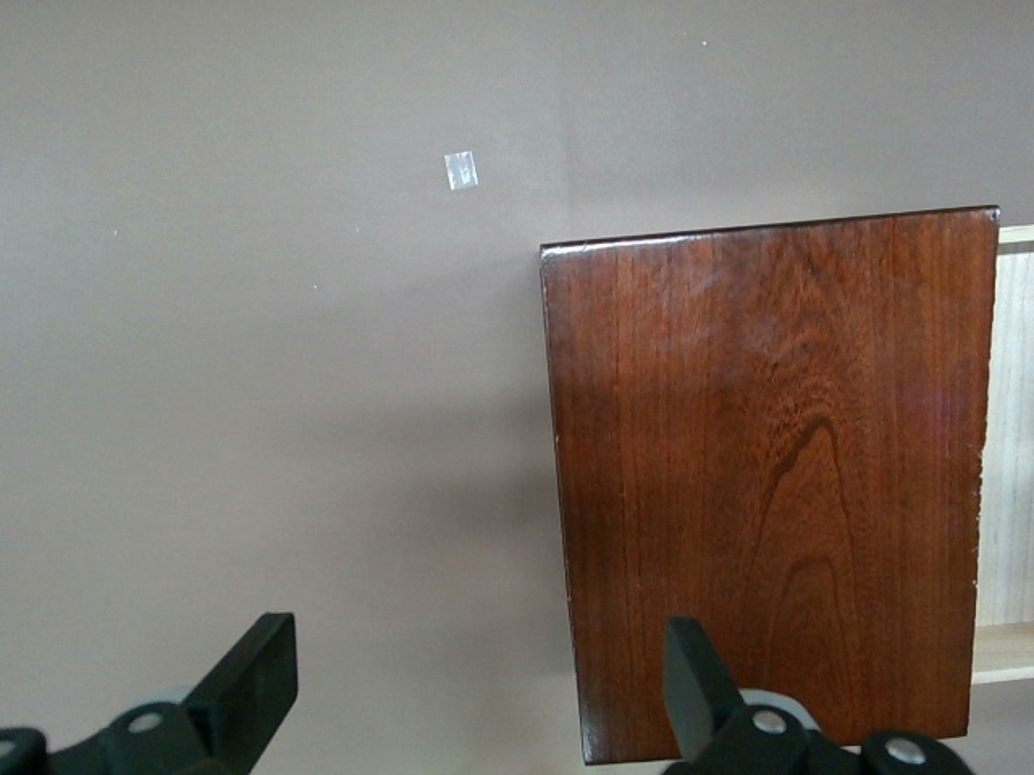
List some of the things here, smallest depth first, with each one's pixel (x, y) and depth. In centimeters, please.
1. brown wooden box: [769, 436], 37.0 cm
2. clear tape piece: [461, 171], 54.1 cm

